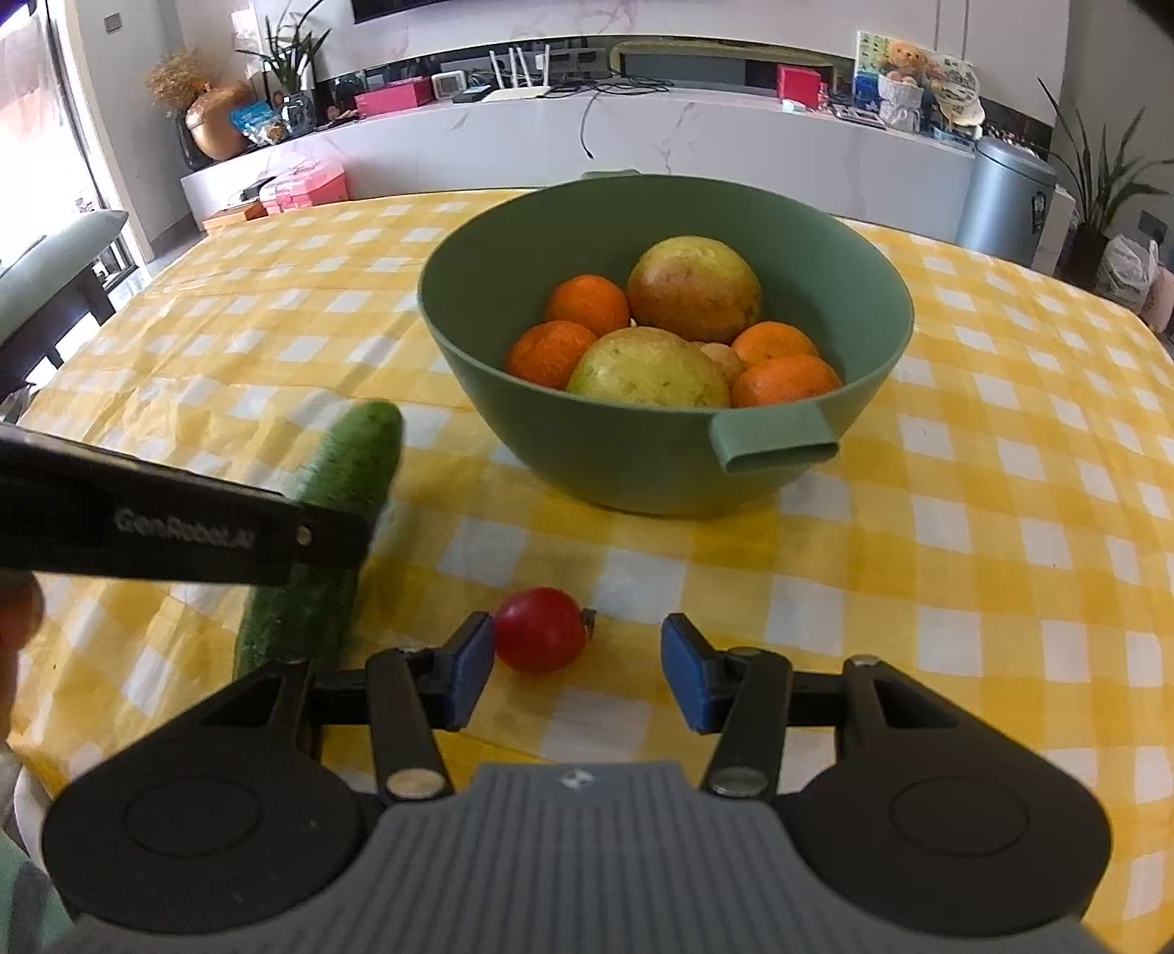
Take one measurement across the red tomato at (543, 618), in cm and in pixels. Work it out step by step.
True size: about 2.8 cm
Edge pixels: (543, 588), (543, 673)
Size in the image = 673 - 588 = 85 px
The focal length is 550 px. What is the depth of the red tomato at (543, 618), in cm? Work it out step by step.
Depth = focal length * true size / size in the image = 550 * 2.8 / 85 = 18.1 cm
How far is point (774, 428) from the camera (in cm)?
13.4
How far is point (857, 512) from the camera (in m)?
0.213
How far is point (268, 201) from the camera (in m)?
1.574
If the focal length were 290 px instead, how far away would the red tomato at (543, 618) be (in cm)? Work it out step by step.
Depth = focal length * true size / size in the image = 290 * 2.8 / 85 = 9.6 cm
